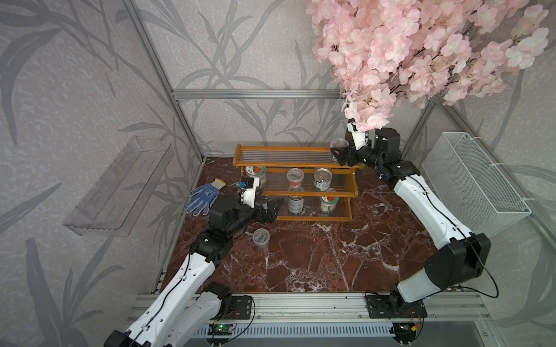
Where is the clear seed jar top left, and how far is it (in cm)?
(261, 236), 86.6 cm
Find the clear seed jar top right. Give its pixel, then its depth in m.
(336, 142), 0.801 m
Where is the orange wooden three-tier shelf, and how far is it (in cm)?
(312, 185), 89.4 cm
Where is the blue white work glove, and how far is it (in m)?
(205, 194), 1.061 m
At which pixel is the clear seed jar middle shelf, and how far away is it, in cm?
(295, 175), 86.8 cm
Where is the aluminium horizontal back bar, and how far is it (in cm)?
(178, 95), 95.2 cm
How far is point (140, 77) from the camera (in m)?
0.80
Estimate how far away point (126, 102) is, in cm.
73.4
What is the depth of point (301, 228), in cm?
95.0
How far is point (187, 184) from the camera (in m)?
1.15
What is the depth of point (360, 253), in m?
0.88
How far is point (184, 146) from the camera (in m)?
1.13
